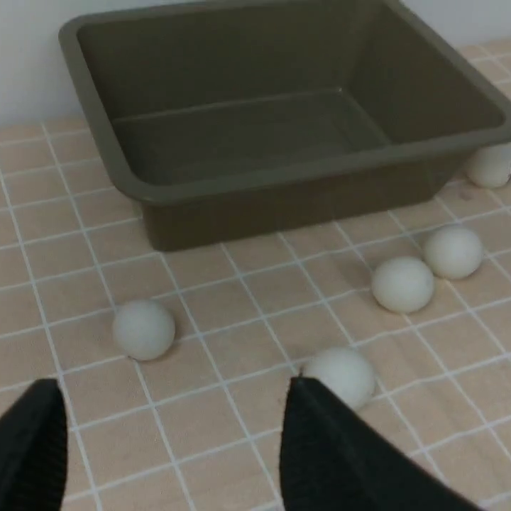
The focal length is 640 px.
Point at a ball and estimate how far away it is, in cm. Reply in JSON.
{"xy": [143, 321], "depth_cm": 39.1}
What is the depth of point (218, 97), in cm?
59.5
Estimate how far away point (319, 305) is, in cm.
45.2
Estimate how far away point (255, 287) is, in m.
0.460
